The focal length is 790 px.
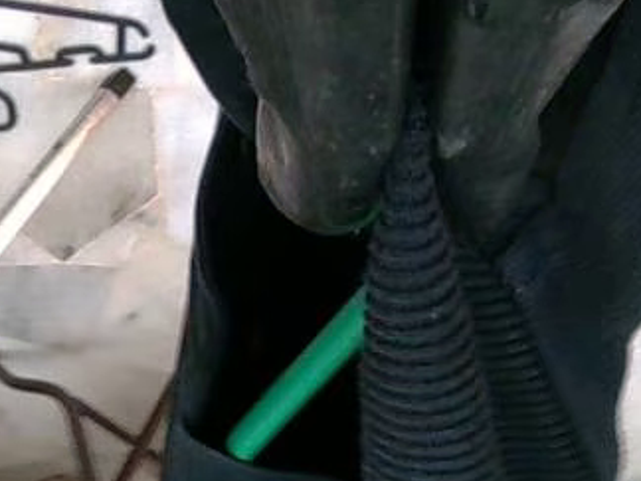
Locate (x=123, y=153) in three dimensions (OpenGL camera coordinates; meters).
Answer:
(-0.247, 0.109, -0.992)

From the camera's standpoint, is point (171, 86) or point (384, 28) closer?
point (384, 28)

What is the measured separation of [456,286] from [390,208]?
10 mm

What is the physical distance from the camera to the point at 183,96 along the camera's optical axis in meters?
0.938

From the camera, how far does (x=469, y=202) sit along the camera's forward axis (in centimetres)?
7.9

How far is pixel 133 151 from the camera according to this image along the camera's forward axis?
0.990m

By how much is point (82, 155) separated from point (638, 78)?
3.155ft

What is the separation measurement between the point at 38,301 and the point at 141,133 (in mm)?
374

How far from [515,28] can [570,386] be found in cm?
6.2

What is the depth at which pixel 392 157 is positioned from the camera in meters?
0.069

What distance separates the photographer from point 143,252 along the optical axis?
3.668 ft

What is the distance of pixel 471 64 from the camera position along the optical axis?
62 millimetres

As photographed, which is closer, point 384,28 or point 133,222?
point 384,28

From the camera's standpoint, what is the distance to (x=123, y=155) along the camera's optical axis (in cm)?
99.4

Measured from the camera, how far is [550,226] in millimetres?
104

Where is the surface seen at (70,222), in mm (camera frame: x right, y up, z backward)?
(-340, 23, -1074)

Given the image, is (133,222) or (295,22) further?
(133,222)

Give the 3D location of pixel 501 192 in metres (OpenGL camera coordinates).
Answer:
(0.019, 0.005, -0.081)

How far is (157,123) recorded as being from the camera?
37.89 inches
